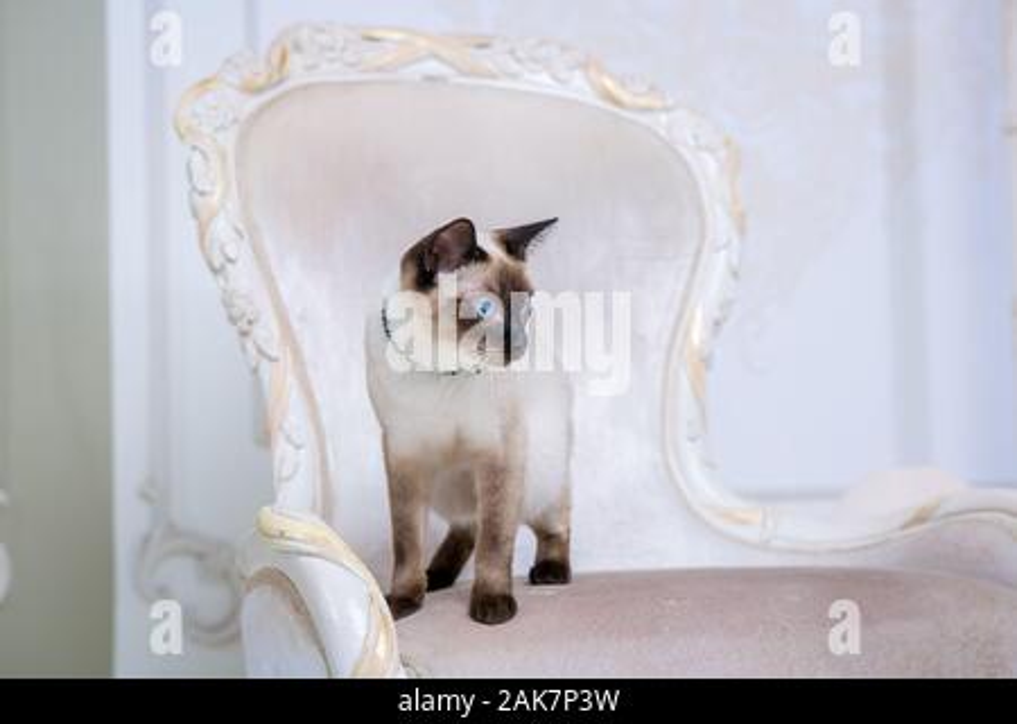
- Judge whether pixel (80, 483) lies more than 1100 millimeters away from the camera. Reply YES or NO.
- YES
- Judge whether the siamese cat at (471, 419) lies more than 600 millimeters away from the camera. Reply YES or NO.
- YES
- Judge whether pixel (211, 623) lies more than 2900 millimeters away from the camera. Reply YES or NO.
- NO
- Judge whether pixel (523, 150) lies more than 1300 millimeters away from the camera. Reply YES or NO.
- YES
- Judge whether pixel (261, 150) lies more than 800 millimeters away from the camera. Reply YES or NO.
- YES
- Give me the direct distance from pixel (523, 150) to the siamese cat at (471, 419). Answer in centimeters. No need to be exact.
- That's roughly 39 centimeters.
